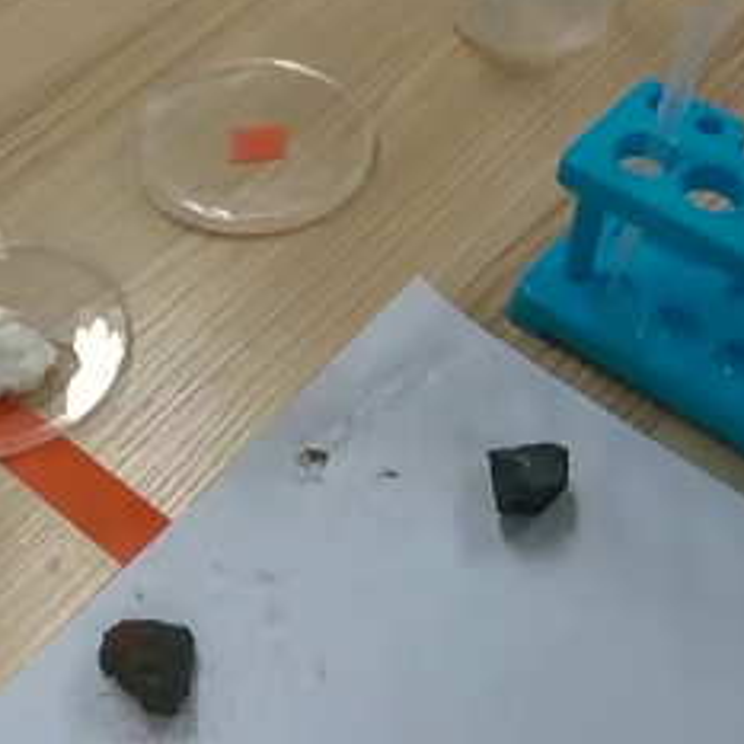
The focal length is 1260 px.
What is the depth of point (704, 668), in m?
0.335
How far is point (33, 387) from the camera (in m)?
0.402
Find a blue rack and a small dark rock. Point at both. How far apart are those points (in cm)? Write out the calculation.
Blue rack: at (736, 231), depth ≈ 33.7 cm
Small dark rock: at (145, 656), depth ≈ 32.8 cm
Gap across the image ≈ 19.4 cm
Depth gap = 33.7 - 32.8 = 0.9 cm
Straight-line distance = √(gap across the image² + depth gap²) = √(19.4² + 0.9²) = 19.4 cm
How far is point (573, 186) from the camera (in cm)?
36.1
